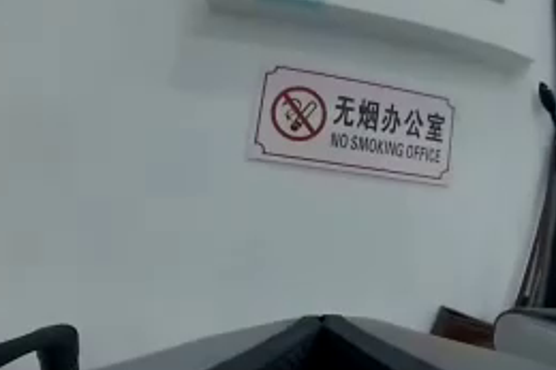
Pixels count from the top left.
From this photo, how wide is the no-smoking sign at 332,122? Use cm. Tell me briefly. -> The real width of the no-smoking sign at 332,122 is roughly 11.0 cm.
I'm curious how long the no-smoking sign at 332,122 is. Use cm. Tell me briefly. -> A ruler laid along the no-smoking sign at 332,122 would read about 24.2 cm.
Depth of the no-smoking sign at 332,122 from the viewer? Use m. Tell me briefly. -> The no-smoking sign at 332,122 has a depth from the camera of 0.380 m.
